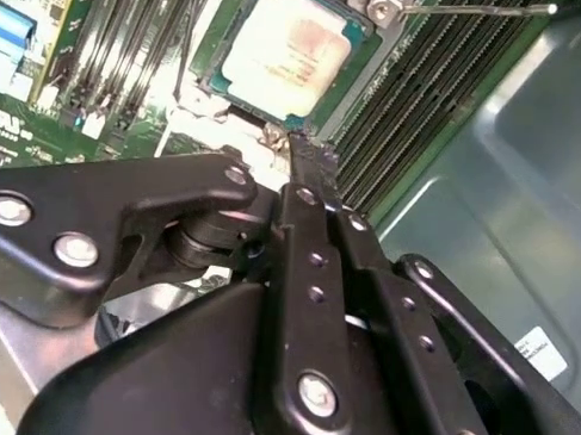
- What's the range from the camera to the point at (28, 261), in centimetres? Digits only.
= 6.2
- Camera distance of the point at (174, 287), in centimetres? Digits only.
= 28.6
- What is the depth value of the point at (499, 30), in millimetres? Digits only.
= 200
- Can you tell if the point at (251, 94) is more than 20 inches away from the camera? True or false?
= false
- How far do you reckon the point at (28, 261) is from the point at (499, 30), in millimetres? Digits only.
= 204
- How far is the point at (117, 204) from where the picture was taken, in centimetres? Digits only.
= 8.2
